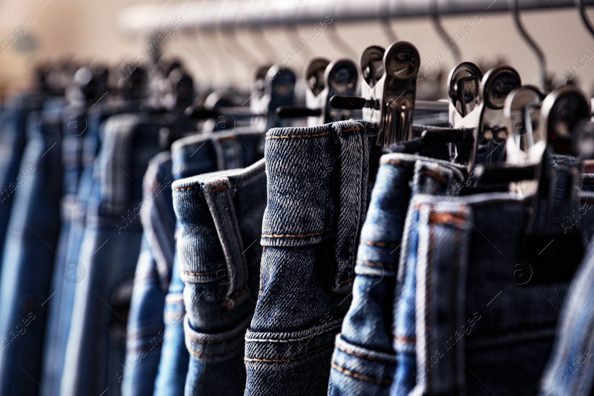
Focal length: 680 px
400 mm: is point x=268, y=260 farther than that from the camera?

No

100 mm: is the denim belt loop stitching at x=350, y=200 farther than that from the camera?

Yes

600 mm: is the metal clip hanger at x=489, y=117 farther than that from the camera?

No

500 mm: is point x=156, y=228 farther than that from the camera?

No

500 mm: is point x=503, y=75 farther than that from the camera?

No

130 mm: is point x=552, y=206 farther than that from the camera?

Yes

